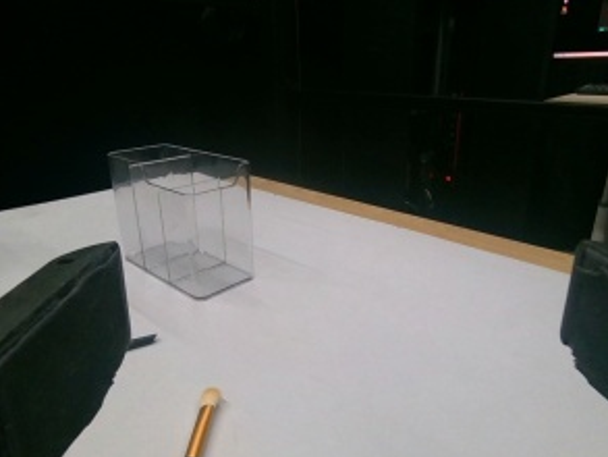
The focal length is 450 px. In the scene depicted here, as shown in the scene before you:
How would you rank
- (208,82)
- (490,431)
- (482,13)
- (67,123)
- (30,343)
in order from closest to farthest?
(30,343) → (490,431) → (67,123) → (208,82) → (482,13)

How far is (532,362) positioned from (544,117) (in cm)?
90.5

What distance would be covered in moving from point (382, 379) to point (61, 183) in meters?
1.07

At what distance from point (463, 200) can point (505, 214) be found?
0.760ft

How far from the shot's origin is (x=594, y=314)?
7.6 centimetres

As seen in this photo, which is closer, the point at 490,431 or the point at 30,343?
the point at 30,343

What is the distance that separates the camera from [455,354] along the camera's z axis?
0.939 ft

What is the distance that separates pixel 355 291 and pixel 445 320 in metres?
0.07

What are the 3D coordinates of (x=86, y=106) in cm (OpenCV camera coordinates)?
(-53.9, -30.1, 110.8)

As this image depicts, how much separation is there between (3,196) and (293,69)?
37.63 inches

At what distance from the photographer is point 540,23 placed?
143.8 cm

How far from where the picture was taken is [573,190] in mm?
1698

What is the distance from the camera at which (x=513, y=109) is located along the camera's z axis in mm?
1061

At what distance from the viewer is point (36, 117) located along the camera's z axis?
1.02m

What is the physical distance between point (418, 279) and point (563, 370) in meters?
0.14

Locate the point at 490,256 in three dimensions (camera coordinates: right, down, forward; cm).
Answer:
(17.8, 2.7, 42.9)

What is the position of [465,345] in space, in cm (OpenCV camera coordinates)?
(10.6, 7.7, 29.6)

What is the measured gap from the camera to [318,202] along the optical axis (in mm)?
660

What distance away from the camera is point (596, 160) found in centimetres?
162.0

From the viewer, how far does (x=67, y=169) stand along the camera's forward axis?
1101 millimetres

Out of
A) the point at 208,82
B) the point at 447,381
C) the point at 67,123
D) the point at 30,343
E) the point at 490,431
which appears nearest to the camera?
the point at 30,343

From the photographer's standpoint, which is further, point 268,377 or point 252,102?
point 252,102

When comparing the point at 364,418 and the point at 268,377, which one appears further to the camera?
the point at 268,377
